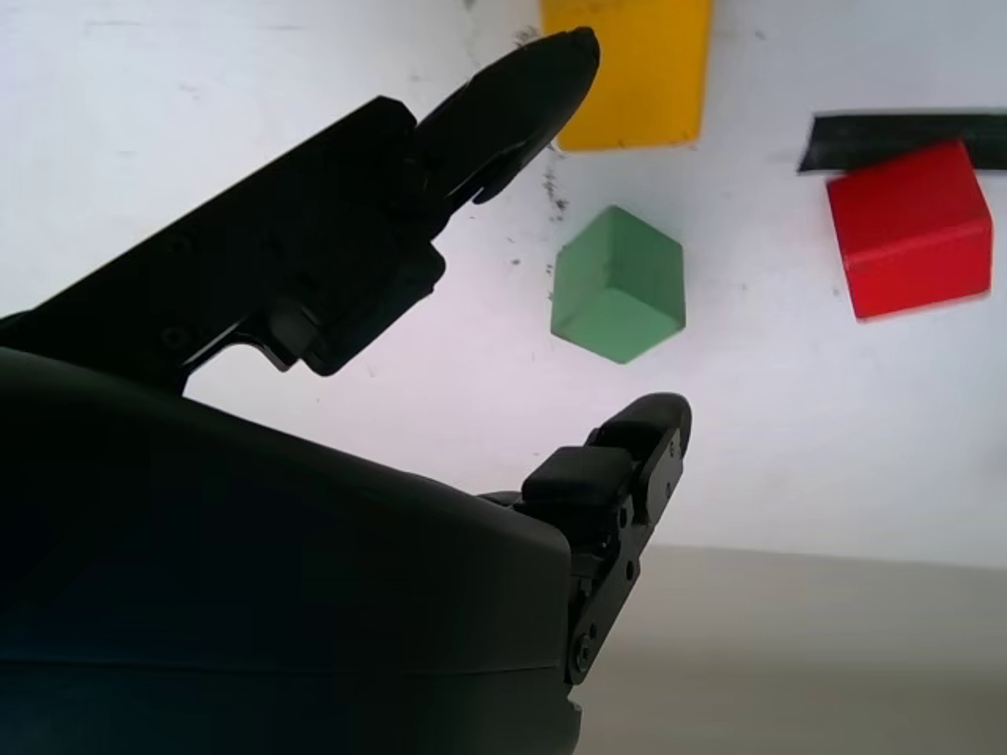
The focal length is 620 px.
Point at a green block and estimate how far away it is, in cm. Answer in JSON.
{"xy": [620, 276], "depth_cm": 26.8}
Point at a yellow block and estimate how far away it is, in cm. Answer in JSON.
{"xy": [645, 101], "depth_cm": 18.8}
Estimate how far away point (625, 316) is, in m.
0.278
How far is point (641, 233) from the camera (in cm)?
29.0
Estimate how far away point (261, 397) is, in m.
0.503
